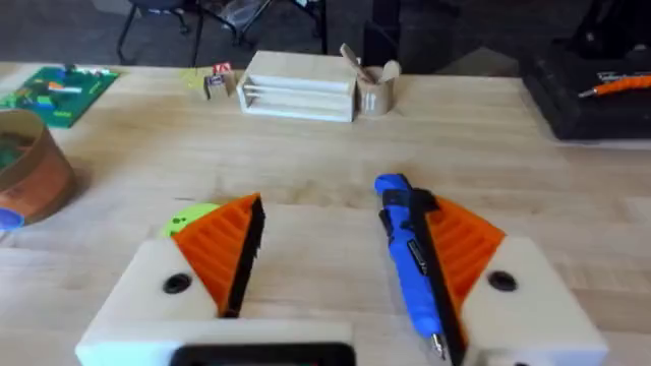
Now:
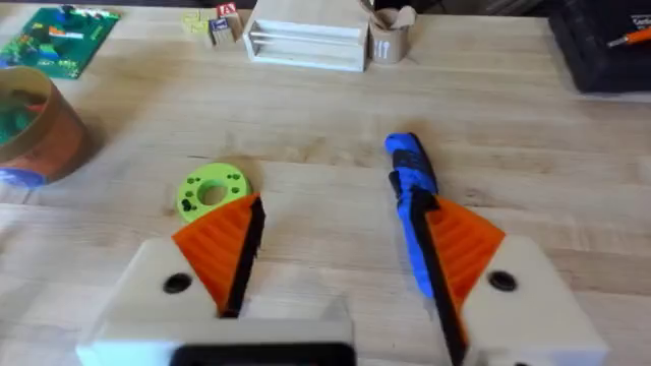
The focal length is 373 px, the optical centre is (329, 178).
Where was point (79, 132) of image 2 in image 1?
[66, 174]
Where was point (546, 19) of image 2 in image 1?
[520, 79]
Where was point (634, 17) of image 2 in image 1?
[600, 74]
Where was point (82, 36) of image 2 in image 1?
[81, 90]
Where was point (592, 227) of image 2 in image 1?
[588, 265]
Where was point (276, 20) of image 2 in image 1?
[268, 75]
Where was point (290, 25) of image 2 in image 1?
[282, 79]
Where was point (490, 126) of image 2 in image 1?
[476, 170]
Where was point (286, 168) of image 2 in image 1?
[275, 209]
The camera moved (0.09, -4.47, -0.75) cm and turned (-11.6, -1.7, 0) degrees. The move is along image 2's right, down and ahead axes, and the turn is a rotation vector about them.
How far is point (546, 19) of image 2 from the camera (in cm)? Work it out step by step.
Same point in image 1: (520, 79)
Lens distortion: small
With the camera's turn undone = (520, 79) rotated by (11.6, 1.7, 0) degrees = (550, -10)
Shift in y = -10 - 19 = -29 px
Pixels from centre = -10 - 178 = -188 px
Depth = (focal length * move down - pixels from centre * move ahead) / shift = (373 * (-4.47) - (-188) * (-0.75)) / (-29) = (-1667.31 - 141) / (-29) = -1808.31 / (-29) = 62.4 cm
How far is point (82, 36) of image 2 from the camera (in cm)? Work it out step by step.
Same point in image 1: (81, 90)
Lens distortion: small
With the camera's turn undone = (81, 90) rotated by (11.6, 1.7, 0) degrees = (80, 8)
Shift in y = 8 - 36 = -28 px
Pixels from centre = 8 - 178 = -170 px
Depth = (focal length * move down - pixels from centre * move ahead) / shift = (373 * (-4.47) - (-170) * (-0.75)) / (-28) = (-1667.31 - 127.5) / (-28) = -1794.81 / (-28) = 64.1 cm
